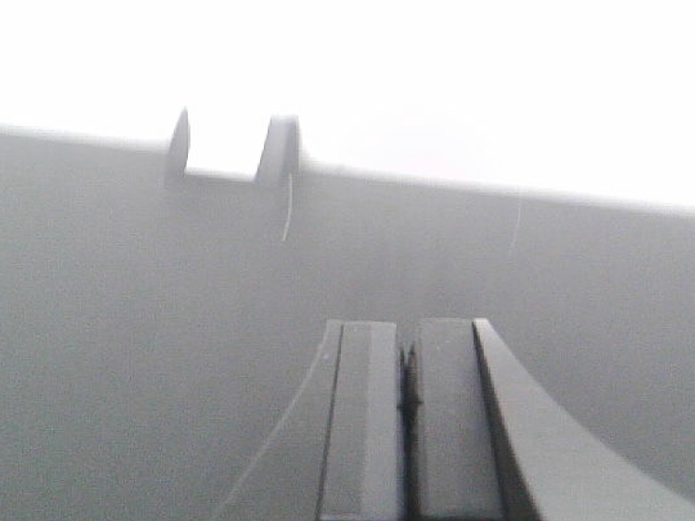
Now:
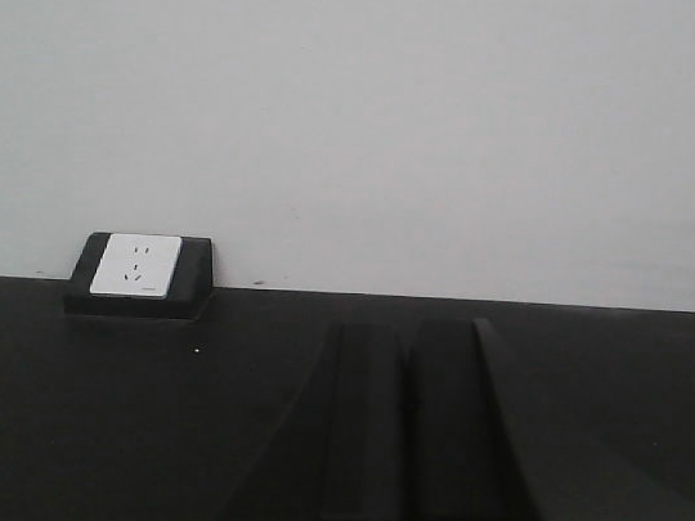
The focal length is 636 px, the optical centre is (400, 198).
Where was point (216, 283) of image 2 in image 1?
[300, 166]
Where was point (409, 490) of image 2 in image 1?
on the gripper
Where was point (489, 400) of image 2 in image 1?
on the gripper
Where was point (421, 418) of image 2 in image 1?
on the gripper
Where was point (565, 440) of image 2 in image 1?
on the gripper
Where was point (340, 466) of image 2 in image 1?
on the gripper
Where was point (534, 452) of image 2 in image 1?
on the gripper
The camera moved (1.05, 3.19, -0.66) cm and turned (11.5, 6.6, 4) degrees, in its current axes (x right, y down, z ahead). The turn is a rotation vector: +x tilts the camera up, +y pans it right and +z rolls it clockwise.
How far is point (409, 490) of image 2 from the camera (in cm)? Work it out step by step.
In image 1: it moves with the camera, so can't triangulate
Depth by eye ≈ 7.5 cm
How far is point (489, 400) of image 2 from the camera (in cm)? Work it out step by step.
In image 1: it moves with the camera, so can't triangulate
Depth by eye ≈ 9.1 cm
